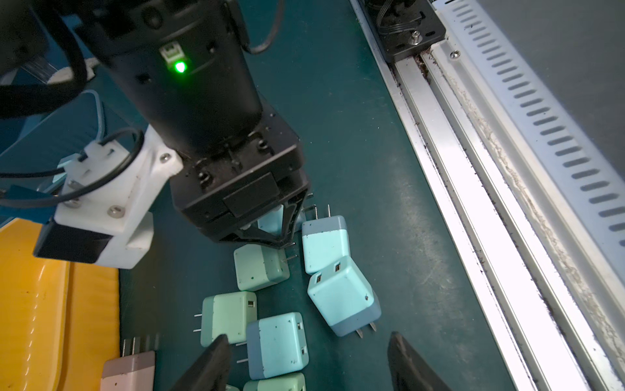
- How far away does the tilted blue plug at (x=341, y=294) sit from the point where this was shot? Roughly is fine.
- 160mm
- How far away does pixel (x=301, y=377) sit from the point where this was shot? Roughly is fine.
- 171mm
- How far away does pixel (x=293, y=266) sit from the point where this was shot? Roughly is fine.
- 215mm
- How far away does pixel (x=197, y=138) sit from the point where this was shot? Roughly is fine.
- 101mm
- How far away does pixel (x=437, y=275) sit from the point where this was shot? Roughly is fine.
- 182mm
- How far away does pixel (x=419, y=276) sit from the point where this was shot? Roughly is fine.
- 185mm
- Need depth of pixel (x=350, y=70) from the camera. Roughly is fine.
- 280mm
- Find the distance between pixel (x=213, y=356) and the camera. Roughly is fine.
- 77mm
